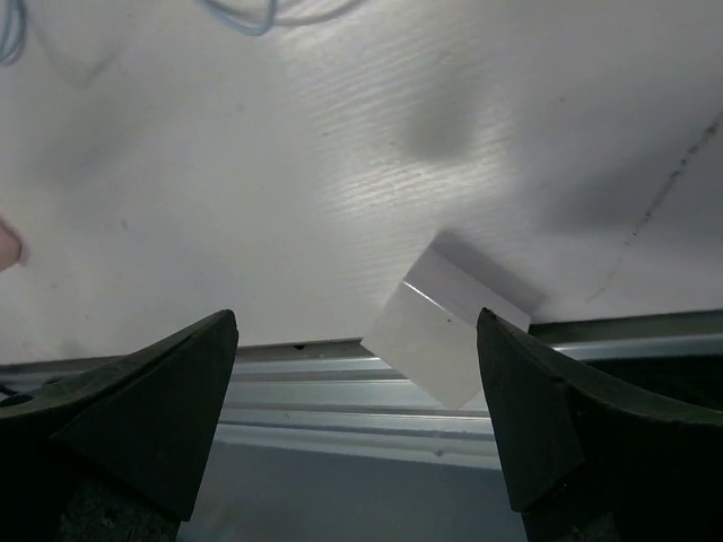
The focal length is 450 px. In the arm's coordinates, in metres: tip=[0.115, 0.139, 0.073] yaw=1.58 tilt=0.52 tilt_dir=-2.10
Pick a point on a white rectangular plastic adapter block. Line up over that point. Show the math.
White rectangular plastic adapter block: at (423, 333)
Spot straight below the gripper: (426, 231)
Error right in the picture ~ 0.011 m
Error up in the picture ~ -0.036 m
Picture right, in the arm's axes = (cos(yaw), sin(yaw)) = (cos(1.58), sin(1.58)) = (-0.009, 1.000)
Picture up, in the arm's axes = (-sin(yaw), cos(yaw)) = (-1.000, -0.009)
Move = error right * picture right + error up * picture up = 0.011 * (-0.009, 1.000) + (-0.036) * (-1.000, -0.009) = (0.036, 0.011) m
Goal = tip + move = (0.115, 0.139) + (0.036, 0.011) = (0.151, 0.150) m
Length of the move = sqrt(0.036**2 + 0.011**2) = 0.038 m
Lined up already (within 0.02 m)? 0.038 >= 0.02, so no
